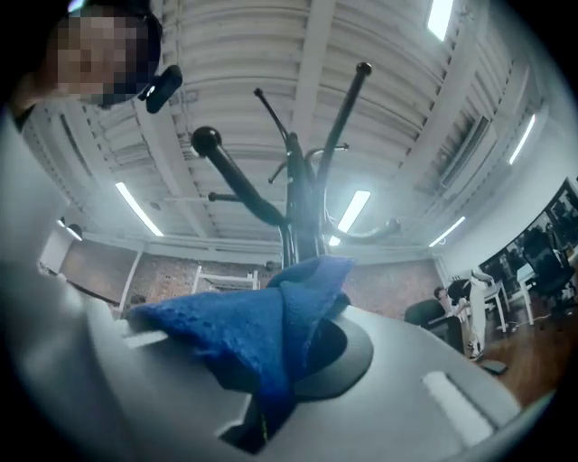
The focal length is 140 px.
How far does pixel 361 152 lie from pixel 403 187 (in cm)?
90.6

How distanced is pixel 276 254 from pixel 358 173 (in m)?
2.25

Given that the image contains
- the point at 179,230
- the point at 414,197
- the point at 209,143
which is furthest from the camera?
the point at 179,230

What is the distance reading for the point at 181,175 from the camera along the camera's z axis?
152.3 cm

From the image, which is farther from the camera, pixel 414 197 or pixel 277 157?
pixel 414 197

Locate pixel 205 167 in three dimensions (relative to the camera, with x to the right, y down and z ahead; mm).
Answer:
(-1246, -862, 1677)

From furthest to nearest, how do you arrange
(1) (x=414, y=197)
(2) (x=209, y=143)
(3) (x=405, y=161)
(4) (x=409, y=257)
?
(4) (x=409, y=257), (1) (x=414, y=197), (3) (x=405, y=161), (2) (x=209, y=143)

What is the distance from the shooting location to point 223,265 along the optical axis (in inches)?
104.82

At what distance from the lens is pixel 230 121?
124.7 centimetres

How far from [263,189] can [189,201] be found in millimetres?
1189

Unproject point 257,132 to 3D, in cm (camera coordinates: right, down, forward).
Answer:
(-40.1, -111.4, 138.3)

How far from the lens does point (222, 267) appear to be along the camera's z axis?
8.661ft

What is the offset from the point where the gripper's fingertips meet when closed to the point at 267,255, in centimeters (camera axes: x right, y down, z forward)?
(-52.9, 57.6, 283.1)

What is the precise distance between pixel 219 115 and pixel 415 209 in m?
3.84

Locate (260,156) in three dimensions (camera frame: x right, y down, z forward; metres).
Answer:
(-0.411, -0.922, 1.637)

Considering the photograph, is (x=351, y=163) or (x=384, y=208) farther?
(x=384, y=208)

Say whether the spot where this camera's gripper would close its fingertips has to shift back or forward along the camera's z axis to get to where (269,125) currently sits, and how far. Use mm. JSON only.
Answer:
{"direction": "forward", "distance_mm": 1229}

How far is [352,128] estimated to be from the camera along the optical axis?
52.75 inches

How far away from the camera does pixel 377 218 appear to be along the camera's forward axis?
2.64 meters

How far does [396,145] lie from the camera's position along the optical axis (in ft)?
4.71

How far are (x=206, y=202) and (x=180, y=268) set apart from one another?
5.386 ft

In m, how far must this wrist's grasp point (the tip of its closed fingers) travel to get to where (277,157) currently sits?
1.84

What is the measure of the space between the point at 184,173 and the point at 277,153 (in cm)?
135.5

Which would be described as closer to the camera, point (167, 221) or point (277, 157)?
point (277, 157)

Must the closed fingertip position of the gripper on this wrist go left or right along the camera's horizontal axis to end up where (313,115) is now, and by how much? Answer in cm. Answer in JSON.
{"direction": "right", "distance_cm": 24.6}

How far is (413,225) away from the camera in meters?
2.71

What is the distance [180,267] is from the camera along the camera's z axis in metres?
2.44
